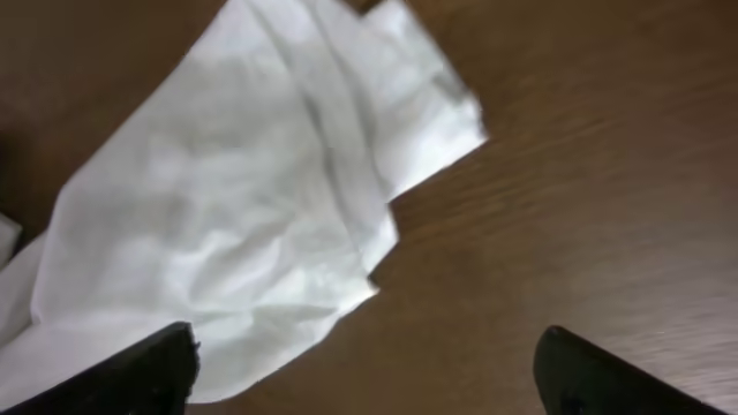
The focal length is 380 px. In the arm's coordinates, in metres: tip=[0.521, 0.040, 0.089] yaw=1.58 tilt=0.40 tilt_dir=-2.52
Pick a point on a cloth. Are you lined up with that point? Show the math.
Cloth: pixel (221, 231)
Where the gripper would land: (412, 256)
Error right in the image ≈ -0.102 m
Error up in the image ≈ 0.010 m
Image right, in the arm's axes = (cos(yaw), sin(yaw)) = (cos(1.58), sin(1.58)) = (-0.009, 1.000)
Image up, in the arm's axes = (-sin(yaw), cos(yaw)) = (-1.000, -0.009)
Move = error right * image right + error up * image up = -0.102 * (-0.009, 1.000) + 0.010 * (-1.000, -0.009) = (-0.009, -0.102) m
Target = tip + move = (0.521, 0.040) + (-0.009, -0.102) = (0.512, -0.062) m
Distance to move = sqrt((-0.009)^2 + (-0.102)^2) = 0.102 m
Lined up (within 0.02 m)? 0.102 >= 0.02, so no
